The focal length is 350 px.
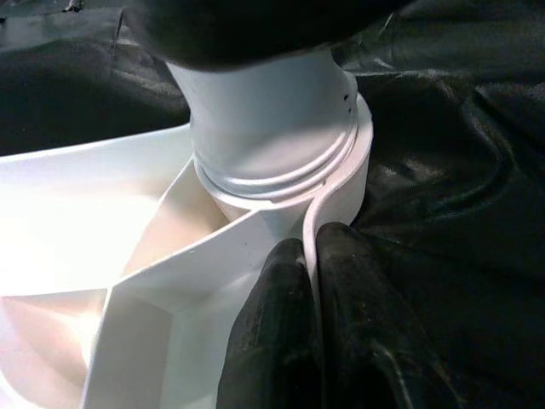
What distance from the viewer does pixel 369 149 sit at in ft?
0.323

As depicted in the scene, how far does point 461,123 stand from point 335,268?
0.097 meters

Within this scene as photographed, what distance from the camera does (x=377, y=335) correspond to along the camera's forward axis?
0.056 m

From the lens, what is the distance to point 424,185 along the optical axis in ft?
0.409

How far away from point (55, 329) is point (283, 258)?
0.125m

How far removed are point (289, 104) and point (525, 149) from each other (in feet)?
0.328

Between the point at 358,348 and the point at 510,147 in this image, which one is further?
the point at 510,147

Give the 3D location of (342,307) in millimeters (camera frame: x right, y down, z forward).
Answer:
(12, 19, 63)

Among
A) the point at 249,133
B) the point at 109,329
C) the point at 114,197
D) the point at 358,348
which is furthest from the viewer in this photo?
the point at 114,197

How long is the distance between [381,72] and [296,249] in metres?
0.108

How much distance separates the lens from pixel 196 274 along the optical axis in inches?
4.76

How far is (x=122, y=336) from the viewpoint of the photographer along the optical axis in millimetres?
117

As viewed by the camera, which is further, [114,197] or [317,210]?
[114,197]

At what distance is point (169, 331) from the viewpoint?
0.134 meters

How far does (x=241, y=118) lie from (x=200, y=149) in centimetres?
2.3

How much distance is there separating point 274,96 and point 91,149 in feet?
0.372

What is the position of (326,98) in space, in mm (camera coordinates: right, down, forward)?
(12, -25, 83)

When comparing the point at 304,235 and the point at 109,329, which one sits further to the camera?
the point at 109,329

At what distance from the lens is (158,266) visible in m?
0.113

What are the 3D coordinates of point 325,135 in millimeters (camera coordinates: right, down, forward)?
(13, -17, 87)

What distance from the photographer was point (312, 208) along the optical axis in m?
0.089

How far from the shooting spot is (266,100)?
7.5 centimetres

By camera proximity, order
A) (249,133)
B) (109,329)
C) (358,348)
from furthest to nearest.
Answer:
1. (109,329)
2. (249,133)
3. (358,348)
